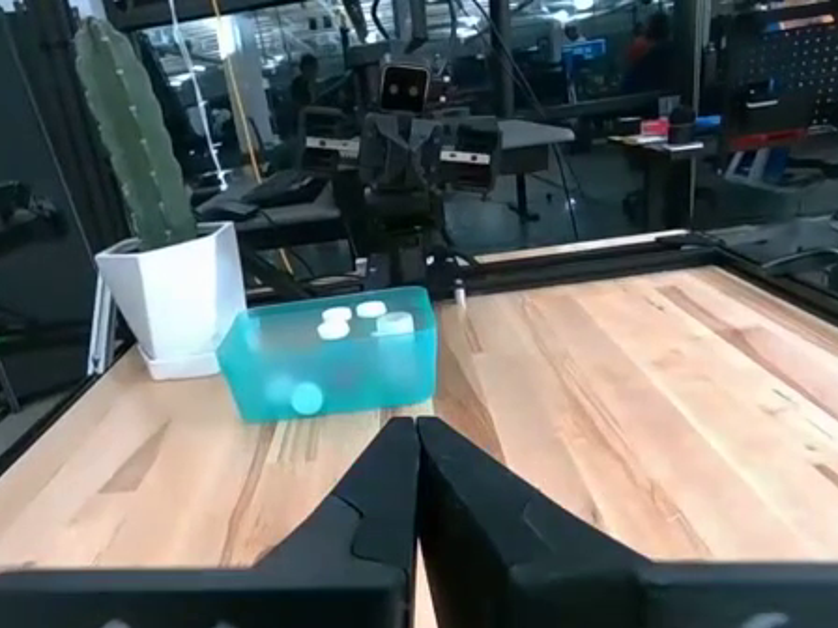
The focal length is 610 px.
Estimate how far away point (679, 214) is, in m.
3.175
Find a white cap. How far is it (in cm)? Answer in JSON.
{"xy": [371, 309], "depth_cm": 56.5}
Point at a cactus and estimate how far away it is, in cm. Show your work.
Pixel: (124, 105)
Edges: (104, 141), (162, 120)
Size in pixels = sqrt((162 - 104)^2 + (141 - 120)^2) = 62 px
Physical size ≈ 5.9 cm
Depth = focal length * physical size / size in pixels = 610 * 5.9 / 62 = 58.0 cm
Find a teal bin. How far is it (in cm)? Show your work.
Pixel: (320, 356)
Edges: (220, 370), (437, 341)
Size in pixels = sqrt((437 - 220)^2 + (370 - 341)^2) = 219 px
Physical size ≈ 17.7 cm
Depth = focal length * physical size / size in pixels = 610 * 17.7 / 219 = 49.3 cm
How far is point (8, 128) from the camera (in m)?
2.752
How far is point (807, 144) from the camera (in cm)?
211.9
